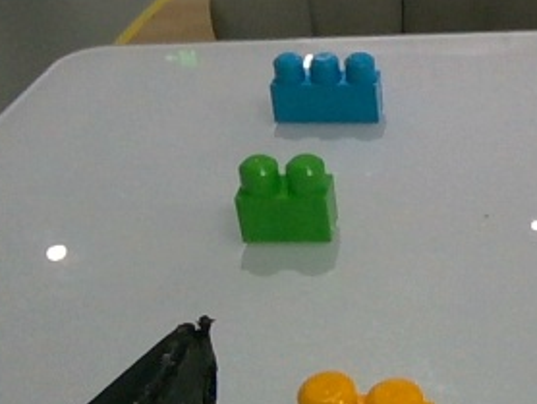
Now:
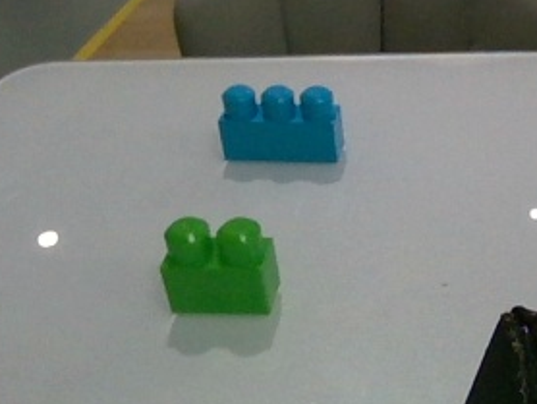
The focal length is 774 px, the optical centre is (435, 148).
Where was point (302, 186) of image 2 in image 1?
[347, 142]
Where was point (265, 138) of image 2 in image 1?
[313, 100]
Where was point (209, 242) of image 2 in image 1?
[278, 177]
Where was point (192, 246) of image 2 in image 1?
[263, 179]
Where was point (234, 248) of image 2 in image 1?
[302, 180]
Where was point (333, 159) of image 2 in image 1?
[374, 119]
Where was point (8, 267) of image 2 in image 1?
[87, 212]
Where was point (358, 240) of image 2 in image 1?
[404, 183]
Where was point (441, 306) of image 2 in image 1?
[484, 233]
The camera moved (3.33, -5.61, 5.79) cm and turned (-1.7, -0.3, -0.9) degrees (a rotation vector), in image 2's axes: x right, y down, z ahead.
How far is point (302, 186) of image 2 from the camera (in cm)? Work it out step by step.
In image 1: (347, 142)
Lens distortion: small
With the camera's turn undone = (347, 142) rotated by (1.7, 0.3, 0.9) degrees = (351, 118)
Shift in y = 118 - 186 = -68 px
Pixels from centre = 118 - 148 = -30 px
Depth = (focal length × move down - pixels from centre × move ahead) / shift = (774 × (-5.61) - (-30) × 5.79) / (-68) = (-4342.14 - (-173.7)) / (-68) = -4168.44 / (-68) = 61.3 cm
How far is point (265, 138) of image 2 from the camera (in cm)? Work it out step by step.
In image 1: (313, 100)
Lens distortion: small
With the camera's turn undone = (313, 100) rotated by (1.7, 0.3, 0.9) degrees = (318, 75)
Shift in y = 75 - 138 = -63 px
Pixels from centre = 75 - 148 = -73 px
Depth = (focal length × move down - pixels from centre × move ahead) / shift = (774 × (-5.61) - (-73) × 5.79) / (-63) = (-4342.14 - (-422.67)) / (-63) = -3919.47 / (-63) = 62.2 cm
